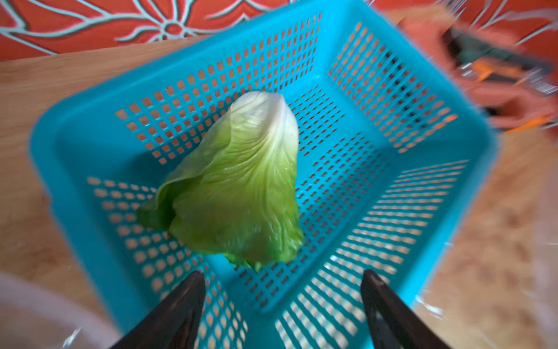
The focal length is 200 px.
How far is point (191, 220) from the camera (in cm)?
13.9
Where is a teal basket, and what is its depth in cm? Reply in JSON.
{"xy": [398, 148], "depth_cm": 29.5}
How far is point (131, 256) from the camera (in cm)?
12.6
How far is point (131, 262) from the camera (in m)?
0.122
